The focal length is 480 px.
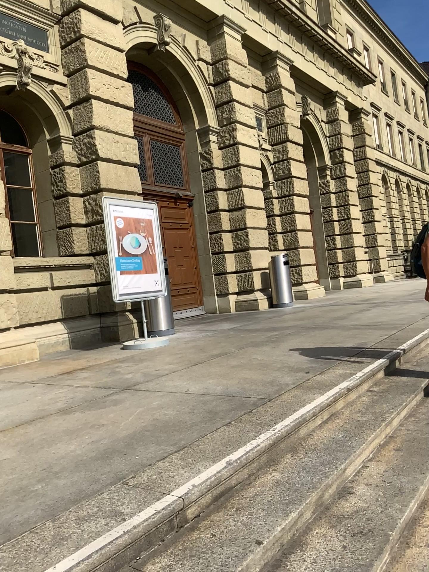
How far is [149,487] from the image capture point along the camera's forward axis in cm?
197

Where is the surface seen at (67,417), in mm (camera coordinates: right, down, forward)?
(-980, 924, 3197)

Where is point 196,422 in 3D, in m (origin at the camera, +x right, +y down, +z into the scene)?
(-0.10, 0.83, 2.77)

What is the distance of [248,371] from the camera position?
394cm

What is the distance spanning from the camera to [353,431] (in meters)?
2.79

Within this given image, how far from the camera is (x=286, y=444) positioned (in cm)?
266

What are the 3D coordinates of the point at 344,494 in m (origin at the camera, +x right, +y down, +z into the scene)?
(0.63, 1.04, 2.31)

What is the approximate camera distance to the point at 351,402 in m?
3.32

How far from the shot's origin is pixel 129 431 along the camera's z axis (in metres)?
2.73

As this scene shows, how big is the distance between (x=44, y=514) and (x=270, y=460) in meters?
1.15

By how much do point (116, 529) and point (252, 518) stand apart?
568 mm

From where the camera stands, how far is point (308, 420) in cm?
295

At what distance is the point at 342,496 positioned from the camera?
2291 mm

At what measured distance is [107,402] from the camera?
345 centimetres

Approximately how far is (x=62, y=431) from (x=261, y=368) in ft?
5.64
